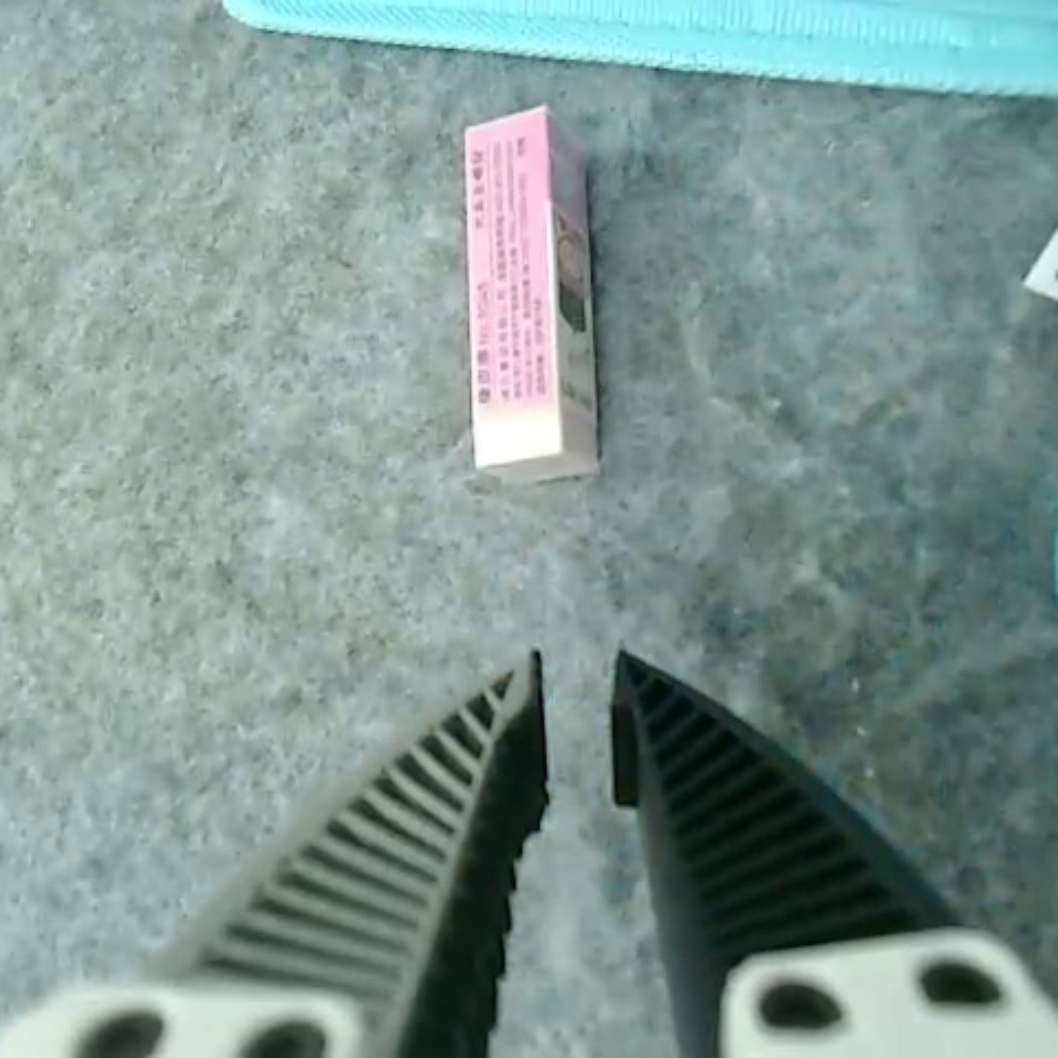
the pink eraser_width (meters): 0.020
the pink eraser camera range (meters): 0.150
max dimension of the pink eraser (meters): 0.057
